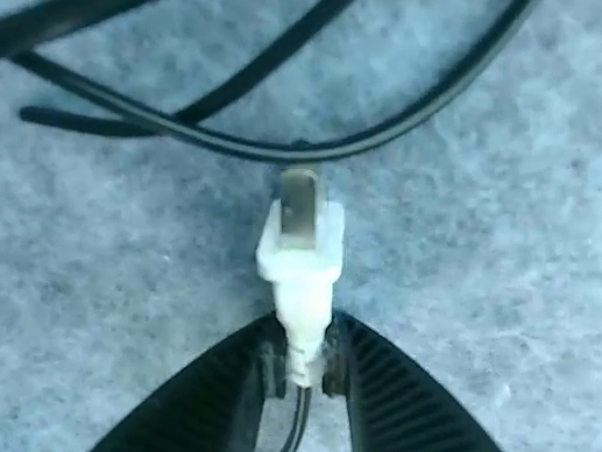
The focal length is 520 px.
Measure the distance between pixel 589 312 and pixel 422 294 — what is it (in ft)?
0.132

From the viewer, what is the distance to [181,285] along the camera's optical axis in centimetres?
13.0

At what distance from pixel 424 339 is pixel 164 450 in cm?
7.0

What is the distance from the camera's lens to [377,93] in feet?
0.342

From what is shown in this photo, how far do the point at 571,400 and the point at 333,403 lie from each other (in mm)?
63

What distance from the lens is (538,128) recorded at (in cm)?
10.5

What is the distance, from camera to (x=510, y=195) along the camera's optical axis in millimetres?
112

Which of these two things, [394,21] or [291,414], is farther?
[291,414]

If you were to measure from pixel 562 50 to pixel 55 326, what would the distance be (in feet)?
0.440

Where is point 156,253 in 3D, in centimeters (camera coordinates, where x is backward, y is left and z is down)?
(-12.6, 3.4, 0.6)

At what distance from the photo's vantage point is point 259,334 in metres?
0.114

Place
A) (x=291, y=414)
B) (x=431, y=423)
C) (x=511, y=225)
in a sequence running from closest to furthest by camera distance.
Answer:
(x=431, y=423) < (x=511, y=225) < (x=291, y=414)

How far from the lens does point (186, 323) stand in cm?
13.5

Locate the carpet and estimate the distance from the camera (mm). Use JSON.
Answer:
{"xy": [542, 296], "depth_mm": 123}

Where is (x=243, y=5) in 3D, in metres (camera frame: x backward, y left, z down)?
(-0.098, 0.011, -0.041)

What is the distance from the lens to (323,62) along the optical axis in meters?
0.103

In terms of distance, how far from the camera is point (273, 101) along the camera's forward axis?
10.7 centimetres

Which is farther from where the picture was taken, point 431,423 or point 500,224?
point 500,224
